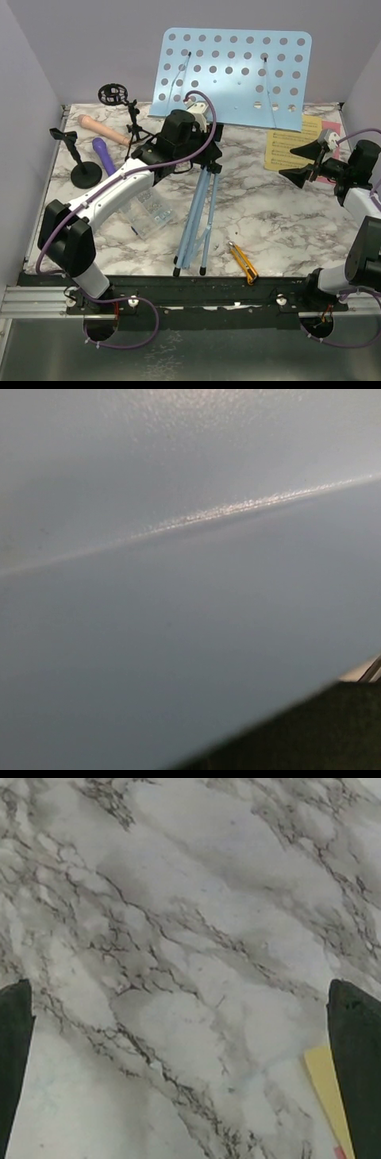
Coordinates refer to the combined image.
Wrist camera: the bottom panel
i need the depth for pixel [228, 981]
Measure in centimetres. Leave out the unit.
36.5
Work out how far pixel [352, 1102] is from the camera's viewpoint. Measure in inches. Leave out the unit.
5.0
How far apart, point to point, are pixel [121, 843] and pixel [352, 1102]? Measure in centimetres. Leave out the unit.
33.3
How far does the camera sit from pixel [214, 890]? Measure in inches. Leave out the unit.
15.9
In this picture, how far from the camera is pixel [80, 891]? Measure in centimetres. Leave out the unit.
39.9
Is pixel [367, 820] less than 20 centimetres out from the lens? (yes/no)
no
